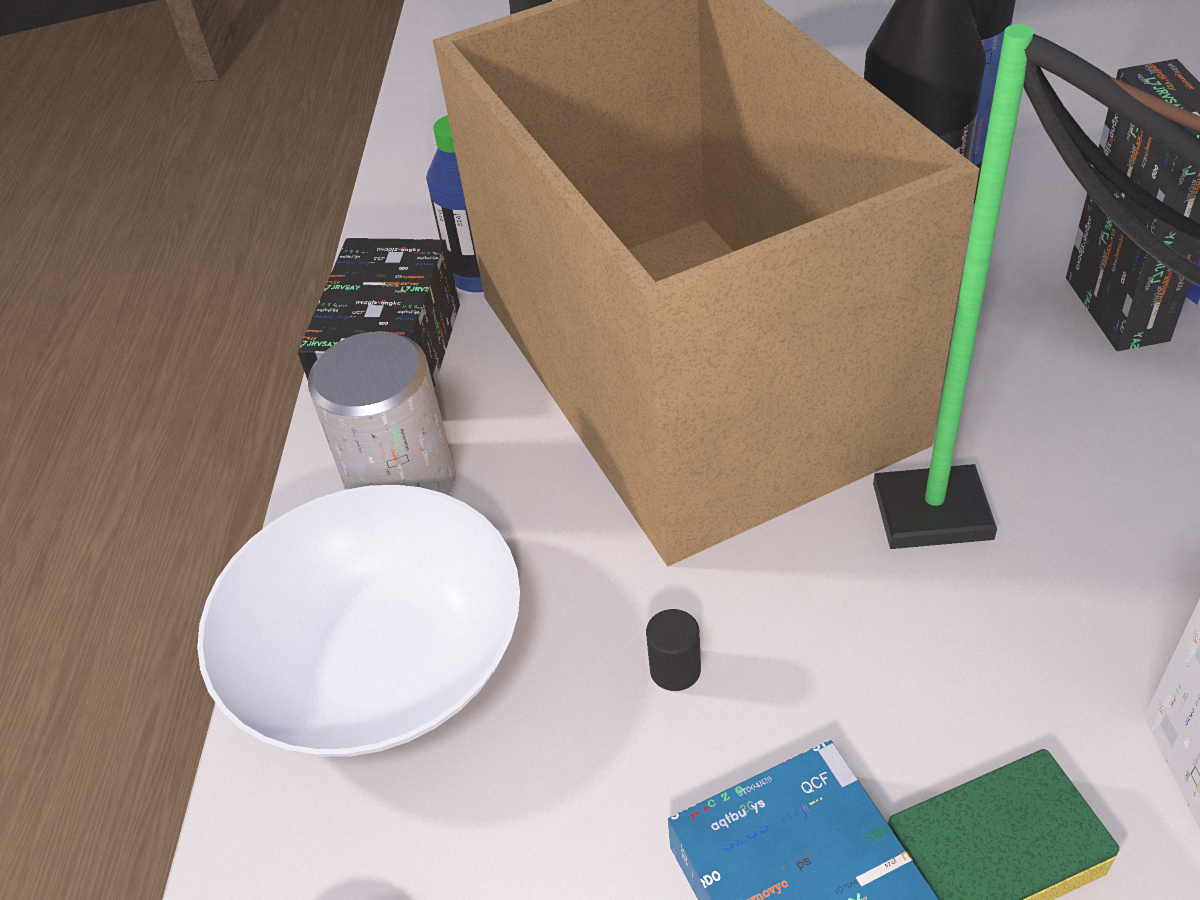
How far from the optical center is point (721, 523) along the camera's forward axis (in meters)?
0.77

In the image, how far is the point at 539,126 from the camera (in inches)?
34.08

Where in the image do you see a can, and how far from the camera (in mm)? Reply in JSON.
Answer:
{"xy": [381, 413], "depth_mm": 733}

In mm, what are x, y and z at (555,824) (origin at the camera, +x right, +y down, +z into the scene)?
(-24, 201, 660)

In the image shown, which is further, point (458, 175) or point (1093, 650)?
point (458, 175)

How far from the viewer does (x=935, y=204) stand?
65.8 centimetres

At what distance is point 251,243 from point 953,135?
5.433 feet

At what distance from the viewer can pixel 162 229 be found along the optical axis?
2259mm

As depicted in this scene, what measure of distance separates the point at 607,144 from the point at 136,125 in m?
1.92

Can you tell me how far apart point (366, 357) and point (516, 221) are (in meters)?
0.13

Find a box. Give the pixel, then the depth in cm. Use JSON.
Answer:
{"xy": [1112, 260], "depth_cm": 84.2}

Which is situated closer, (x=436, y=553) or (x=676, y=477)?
(x=676, y=477)

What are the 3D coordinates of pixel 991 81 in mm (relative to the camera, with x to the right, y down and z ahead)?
(287, -270, 901)

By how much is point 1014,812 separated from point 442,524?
1.200 feet

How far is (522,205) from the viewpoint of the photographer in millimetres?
752

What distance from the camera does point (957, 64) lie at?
2.515ft

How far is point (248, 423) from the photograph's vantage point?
1.90 m

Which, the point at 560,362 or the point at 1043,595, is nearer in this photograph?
the point at 1043,595

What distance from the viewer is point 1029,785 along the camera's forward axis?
62.1 centimetres
